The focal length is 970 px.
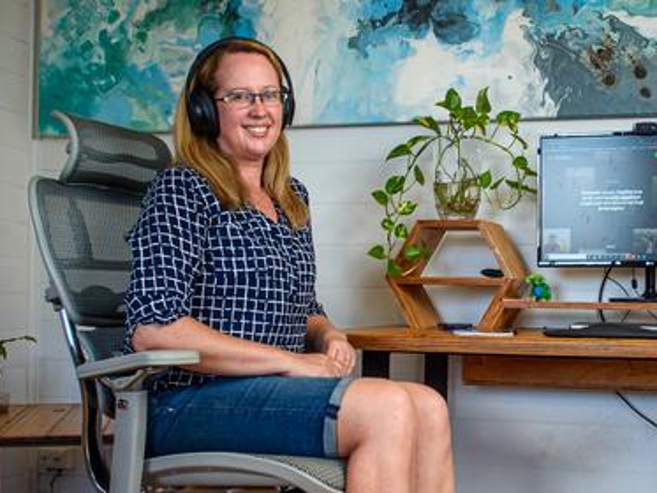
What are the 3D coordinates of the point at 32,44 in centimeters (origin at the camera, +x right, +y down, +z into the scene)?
(-102, -70, 353)

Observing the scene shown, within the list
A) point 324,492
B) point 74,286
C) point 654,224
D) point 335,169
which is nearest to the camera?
point 324,492

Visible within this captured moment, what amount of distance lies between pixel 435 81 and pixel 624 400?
3.71 ft

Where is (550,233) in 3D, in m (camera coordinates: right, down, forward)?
(0.62, -0.04, 2.67)

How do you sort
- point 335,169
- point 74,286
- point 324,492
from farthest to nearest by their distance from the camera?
point 335,169, point 74,286, point 324,492

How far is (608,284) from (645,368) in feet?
0.99

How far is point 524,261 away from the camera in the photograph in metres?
2.92

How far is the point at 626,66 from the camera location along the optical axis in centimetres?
282

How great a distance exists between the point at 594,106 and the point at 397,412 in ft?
5.07

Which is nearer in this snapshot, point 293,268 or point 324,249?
point 293,268

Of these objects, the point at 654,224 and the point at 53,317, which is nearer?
the point at 654,224

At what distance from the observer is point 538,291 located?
8.66ft

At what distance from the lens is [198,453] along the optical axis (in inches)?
65.5

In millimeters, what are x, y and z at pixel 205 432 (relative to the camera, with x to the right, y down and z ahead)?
(-216, 326, 1706)

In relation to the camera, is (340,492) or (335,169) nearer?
(340,492)

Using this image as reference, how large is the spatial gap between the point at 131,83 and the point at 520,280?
1510 mm

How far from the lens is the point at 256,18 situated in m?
3.25

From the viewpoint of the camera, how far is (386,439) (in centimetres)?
163

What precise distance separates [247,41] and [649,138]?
117 centimetres

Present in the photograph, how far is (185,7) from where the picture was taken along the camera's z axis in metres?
3.33

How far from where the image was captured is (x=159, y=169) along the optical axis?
225 cm

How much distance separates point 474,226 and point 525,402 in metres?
0.63

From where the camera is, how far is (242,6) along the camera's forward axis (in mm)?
3266
